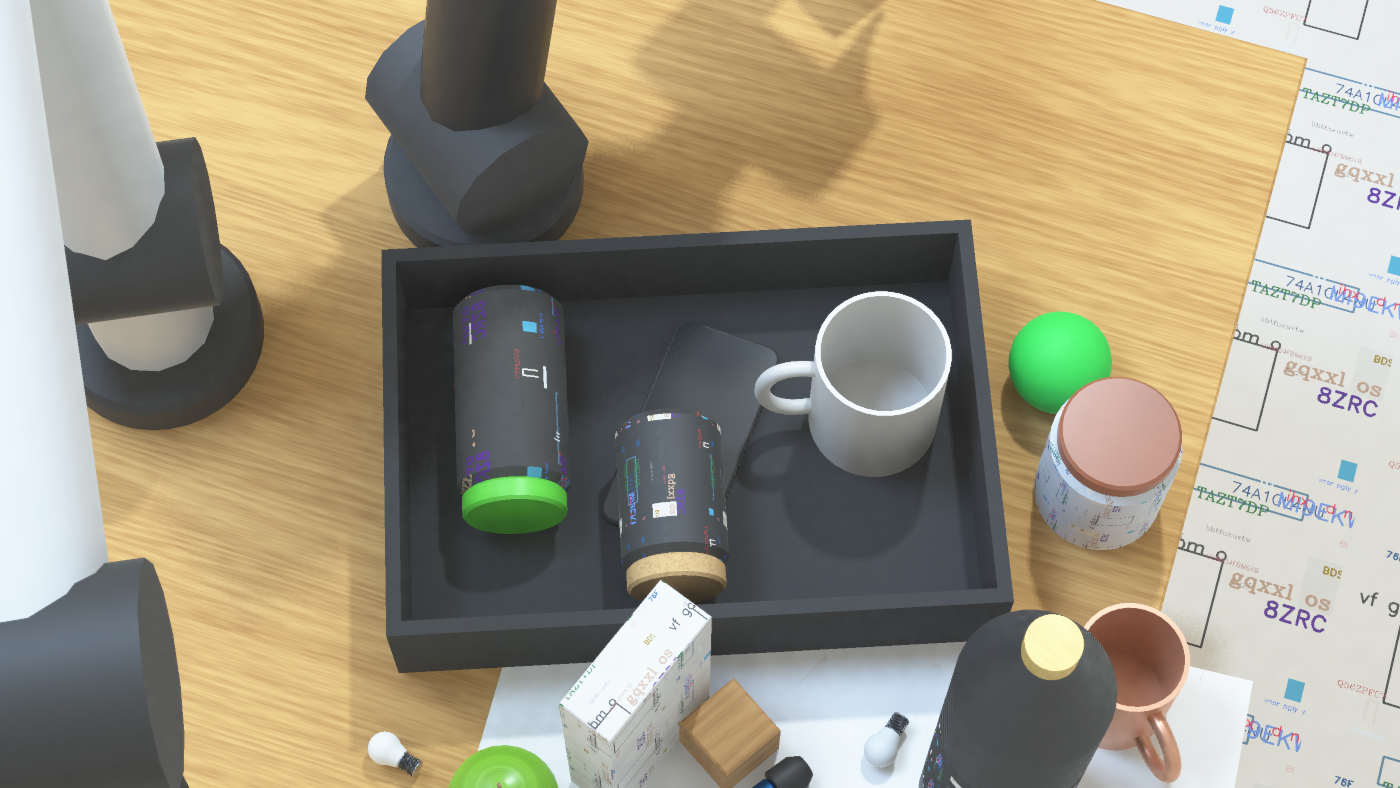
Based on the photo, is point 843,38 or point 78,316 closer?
point 78,316

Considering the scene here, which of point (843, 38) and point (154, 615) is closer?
point (154, 615)

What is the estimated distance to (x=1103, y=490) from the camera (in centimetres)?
158.5

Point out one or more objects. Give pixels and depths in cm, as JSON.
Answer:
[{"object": "jar", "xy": [511, 409], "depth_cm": 162.8}, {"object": "block", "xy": [729, 735], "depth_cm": 157.7}]

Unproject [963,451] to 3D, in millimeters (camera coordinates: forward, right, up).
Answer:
(1695, 171, -37)

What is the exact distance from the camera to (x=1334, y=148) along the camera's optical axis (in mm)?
2593

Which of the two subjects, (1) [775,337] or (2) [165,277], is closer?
(2) [165,277]

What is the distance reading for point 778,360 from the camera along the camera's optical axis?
1.712 m

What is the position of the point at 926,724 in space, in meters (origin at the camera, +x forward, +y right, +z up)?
(1.626, 0.141, -0.206)

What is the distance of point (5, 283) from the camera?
1.110 m

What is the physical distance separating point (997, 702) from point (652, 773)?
0.320 meters

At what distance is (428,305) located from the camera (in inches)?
68.11

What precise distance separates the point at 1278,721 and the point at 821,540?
0.846 metres

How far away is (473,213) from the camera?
167.0 centimetres

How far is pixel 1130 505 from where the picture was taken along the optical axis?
159.6 cm

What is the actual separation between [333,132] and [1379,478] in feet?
3.743

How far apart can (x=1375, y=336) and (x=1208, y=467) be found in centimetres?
21.9

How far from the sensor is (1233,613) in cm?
240.1
